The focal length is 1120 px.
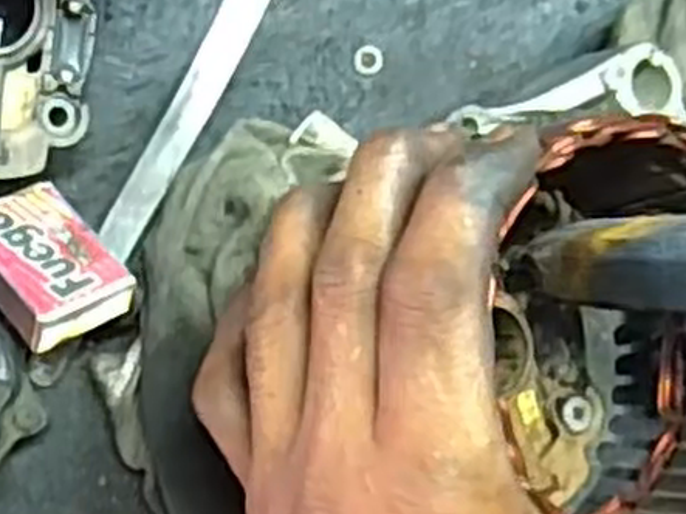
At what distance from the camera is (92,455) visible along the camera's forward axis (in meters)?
0.39

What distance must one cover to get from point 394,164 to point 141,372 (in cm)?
14.9

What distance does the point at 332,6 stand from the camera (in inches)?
14.99

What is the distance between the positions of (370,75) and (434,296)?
0.552 ft

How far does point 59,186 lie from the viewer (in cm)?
37.9

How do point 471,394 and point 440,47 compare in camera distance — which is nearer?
point 471,394

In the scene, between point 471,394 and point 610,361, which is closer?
point 471,394

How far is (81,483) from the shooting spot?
0.39m

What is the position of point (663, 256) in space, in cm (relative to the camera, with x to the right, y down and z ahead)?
(7.5, 0.0, 28.1)

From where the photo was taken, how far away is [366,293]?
0.25 meters

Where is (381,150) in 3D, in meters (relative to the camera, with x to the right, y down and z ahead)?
(0.009, -0.025, 0.265)

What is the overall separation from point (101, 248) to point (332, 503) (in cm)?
15.0

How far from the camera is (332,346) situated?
0.822 feet

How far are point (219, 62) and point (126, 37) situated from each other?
0.03 meters

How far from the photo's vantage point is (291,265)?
27.3 centimetres

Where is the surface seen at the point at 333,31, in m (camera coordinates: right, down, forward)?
(-0.003, -0.077, 0.383)

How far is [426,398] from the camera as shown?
235 millimetres

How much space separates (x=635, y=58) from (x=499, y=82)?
2.90 inches

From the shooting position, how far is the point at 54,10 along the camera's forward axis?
1.143 feet

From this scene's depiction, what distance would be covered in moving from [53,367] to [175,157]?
0.09 metres
